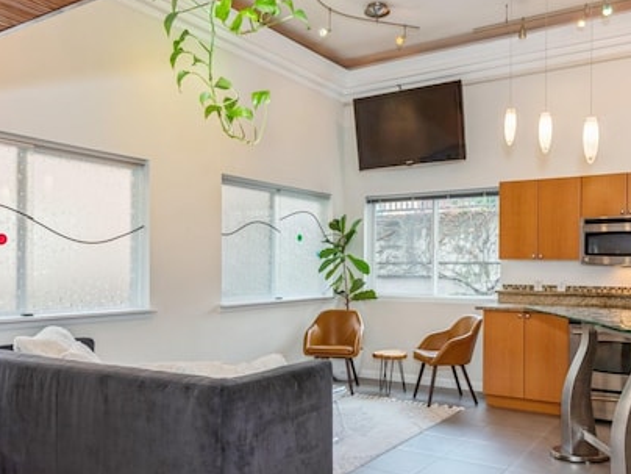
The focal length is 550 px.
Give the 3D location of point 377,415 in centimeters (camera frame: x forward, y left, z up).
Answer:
(484, -56, -160)

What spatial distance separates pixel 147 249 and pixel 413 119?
3.26m

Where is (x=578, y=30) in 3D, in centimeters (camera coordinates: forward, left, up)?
(522, -254, 199)

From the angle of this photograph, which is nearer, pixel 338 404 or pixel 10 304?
pixel 10 304

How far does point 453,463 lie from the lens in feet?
11.8

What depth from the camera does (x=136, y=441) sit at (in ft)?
8.42

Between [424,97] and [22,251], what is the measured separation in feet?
13.7

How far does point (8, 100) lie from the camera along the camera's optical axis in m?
3.82

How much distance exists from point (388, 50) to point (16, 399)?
5076 mm

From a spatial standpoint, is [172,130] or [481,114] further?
[481,114]

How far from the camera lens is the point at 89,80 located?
426cm

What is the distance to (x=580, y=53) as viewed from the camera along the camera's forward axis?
527cm

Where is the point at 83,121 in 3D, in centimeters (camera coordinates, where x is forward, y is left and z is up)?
(422, 165, 82)

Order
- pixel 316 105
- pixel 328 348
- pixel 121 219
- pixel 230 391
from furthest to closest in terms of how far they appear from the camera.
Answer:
pixel 316 105 > pixel 328 348 > pixel 121 219 > pixel 230 391

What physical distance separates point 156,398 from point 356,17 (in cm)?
427

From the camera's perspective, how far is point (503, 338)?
16.6 ft

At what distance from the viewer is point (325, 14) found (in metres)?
5.49

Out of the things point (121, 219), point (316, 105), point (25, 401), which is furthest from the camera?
point (316, 105)

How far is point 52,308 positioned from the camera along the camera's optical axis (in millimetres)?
4079

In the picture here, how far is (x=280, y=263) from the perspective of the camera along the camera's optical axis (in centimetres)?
613

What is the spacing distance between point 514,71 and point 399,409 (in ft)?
12.0

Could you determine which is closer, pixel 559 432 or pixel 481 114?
pixel 559 432

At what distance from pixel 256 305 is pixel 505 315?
2.46m
